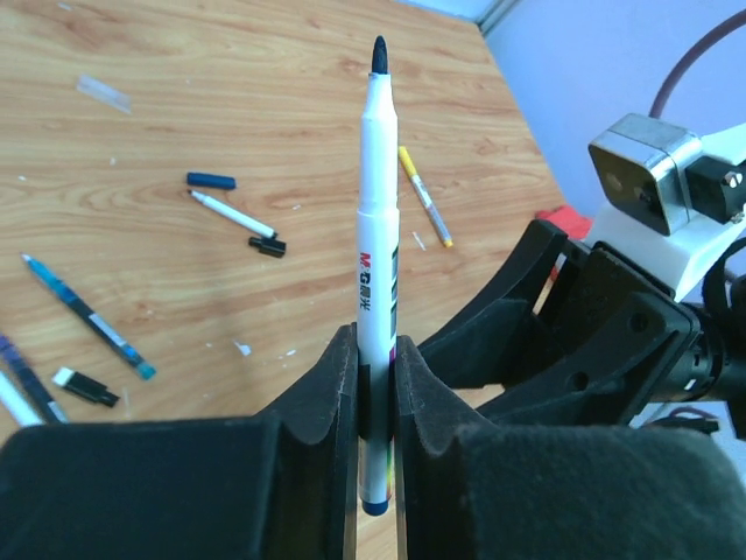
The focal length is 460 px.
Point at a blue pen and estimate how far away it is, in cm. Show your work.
Location: (44, 274)
Edges: (23, 253), (152, 376)
Span in pixels = sqrt((152 - 23)**2 + (376 - 253)**2) = 178 px
True span ~ 12.3 cm
Depth = focal length * true span / span in pixels = 460 * 12.3 / 178 = 31.8 cm
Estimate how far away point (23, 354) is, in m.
0.296
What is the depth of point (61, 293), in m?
0.315
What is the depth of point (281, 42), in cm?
54.3
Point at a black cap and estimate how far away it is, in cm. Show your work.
Location: (268, 245)
Edges: (248, 240), (284, 250)
Span in pixels = sqrt((284 - 248)**2 + (250 - 240)**2) = 37 px
True span ~ 3.3 cm
Depth = focal length * true span / span in pixels = 460 * 3.3 / 37 = 41.0 cm
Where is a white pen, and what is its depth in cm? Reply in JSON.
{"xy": [377, 210], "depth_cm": 10.2}
